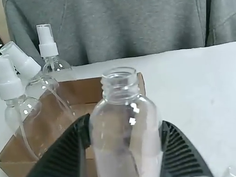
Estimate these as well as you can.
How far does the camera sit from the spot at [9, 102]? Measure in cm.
21.3 cm.

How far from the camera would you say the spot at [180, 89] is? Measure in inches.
13.7 in.

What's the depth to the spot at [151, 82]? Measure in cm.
38.4 cm.

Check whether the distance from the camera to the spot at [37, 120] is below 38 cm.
Yes.

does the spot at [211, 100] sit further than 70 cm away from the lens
No.

